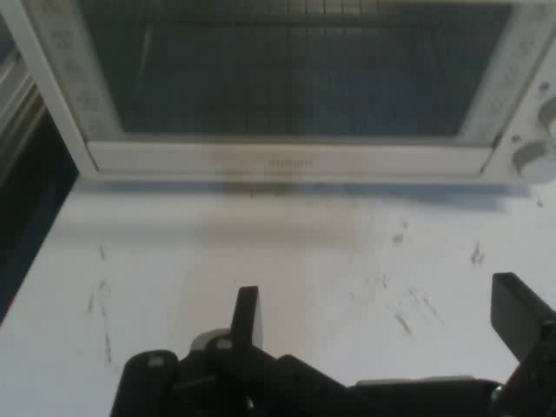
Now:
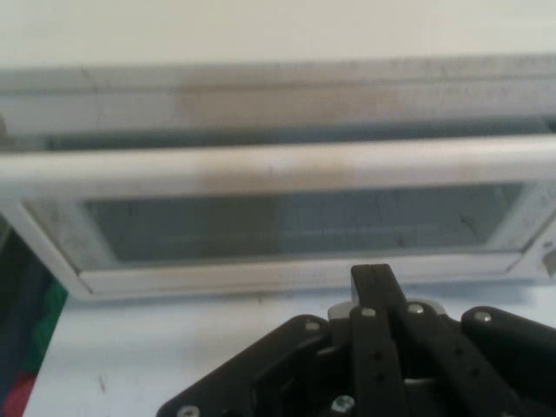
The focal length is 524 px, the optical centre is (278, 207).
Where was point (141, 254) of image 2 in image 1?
[144, 125]
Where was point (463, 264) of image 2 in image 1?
[438, 159]
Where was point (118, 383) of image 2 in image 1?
[117, 251]
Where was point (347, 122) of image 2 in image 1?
out of view
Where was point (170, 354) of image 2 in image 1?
[166, 230]
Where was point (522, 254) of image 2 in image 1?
[493, 149]
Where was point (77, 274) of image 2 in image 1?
[85, 143]
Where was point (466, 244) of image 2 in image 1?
[441, 136]
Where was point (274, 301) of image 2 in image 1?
[265, 195]
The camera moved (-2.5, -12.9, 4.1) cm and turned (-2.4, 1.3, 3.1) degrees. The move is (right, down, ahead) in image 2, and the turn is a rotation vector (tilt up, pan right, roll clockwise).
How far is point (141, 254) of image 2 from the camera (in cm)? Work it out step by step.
Same point in image 1: (144, 125)
Lens distortion: small
Without the rotation = (144, 125) rotated by (2.4, -1.3, -3.1) degrees = (125, 110)
Parallax in y = 110 - 254 = -144 px
Pixels from centre = 110 - 207 = -97 px
Depth = (focal length · move down - pixels from centre · move ahead) / parallax = (524 · (-12.9) - (-97) · 4.1) / (-144) = (-6759.6 - (-397.7)) / (-144) = -6361.9 / (-144) = 44.2 cm
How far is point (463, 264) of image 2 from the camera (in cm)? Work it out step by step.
Same point in image 1: (438, 159)
Lens distortion: small
Without the rotation = (438, 159) rotated by (2.4, -1.3, -3.1) degrees = (422, 129)
Parallax in y = 129 - 264 = -135 px
Pixels from centre = 129 - 207 = -78 px
Depth = (focal length · move down - pixels from centre · move ahead) / parallax = (524 · (-12.9) - (-78) · 4.1) / (-135) = (-6759.6 - (-319.8)) / (-135) = -6439.8 / (-135) = 47.7 cm
